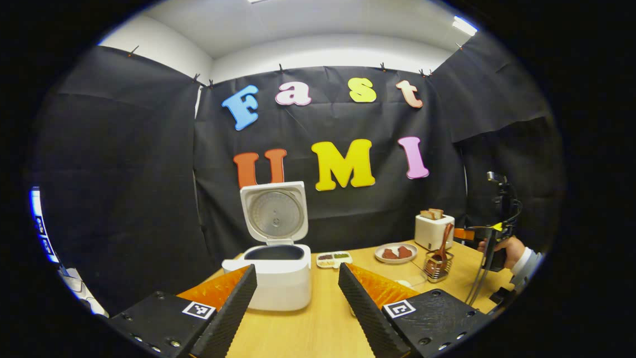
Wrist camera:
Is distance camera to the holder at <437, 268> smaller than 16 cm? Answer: no
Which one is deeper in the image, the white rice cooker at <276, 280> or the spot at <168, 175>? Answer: the spot at <168, 175>
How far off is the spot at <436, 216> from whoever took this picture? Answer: 62.4 cm
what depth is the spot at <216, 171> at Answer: 89.3 cm
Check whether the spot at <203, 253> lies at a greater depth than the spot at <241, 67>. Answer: no
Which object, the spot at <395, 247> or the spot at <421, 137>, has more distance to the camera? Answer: the spot at <421, 137>
